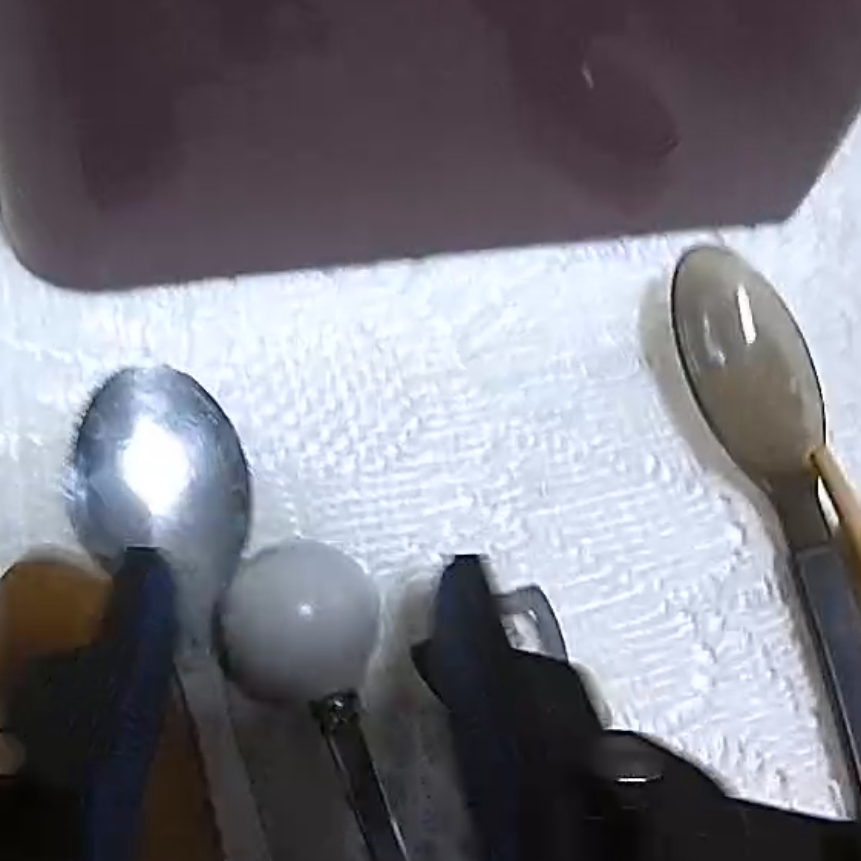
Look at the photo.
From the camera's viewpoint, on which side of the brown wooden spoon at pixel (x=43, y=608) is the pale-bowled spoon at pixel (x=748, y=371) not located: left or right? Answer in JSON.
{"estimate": "left"}
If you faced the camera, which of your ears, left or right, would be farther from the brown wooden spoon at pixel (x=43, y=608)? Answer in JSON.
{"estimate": "left"}
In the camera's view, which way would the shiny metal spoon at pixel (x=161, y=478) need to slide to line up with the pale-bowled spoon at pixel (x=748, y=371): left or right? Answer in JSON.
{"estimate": "right"}
